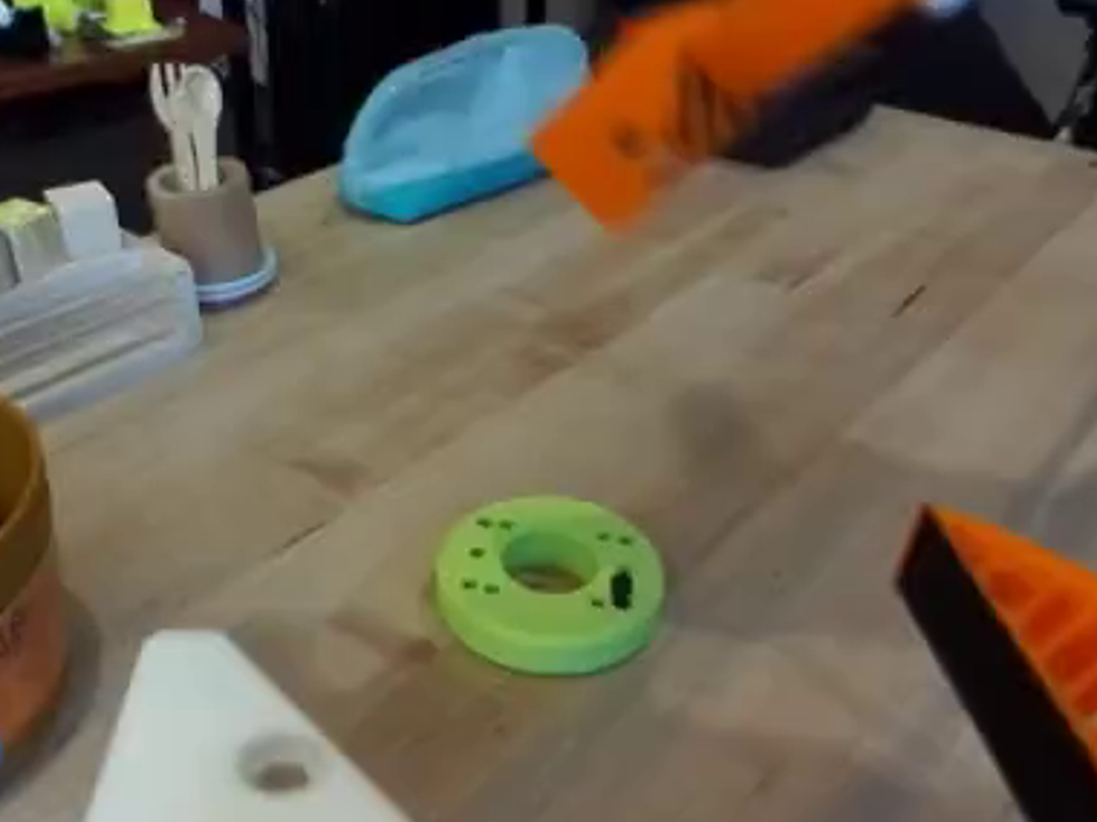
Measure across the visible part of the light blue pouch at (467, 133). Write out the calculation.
Real size ≈ 9.9 cm
Opposite edges: (439, 52), (489, 194)
Size in the image = √((489 - 439)² + (194 - 52)²) = 151 px
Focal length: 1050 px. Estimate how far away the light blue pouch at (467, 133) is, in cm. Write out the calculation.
Depth = focal length × real size / size in the image = 1050 × 9.9 / 151 = 68.8 cm
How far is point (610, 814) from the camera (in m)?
0.34
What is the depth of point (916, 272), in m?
0.65
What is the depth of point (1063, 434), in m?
0.51
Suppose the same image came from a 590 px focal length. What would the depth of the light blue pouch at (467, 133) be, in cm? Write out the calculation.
Depth = focal length × real size / size in the image = 590 × 9.9 / 151 = 38.7 cm
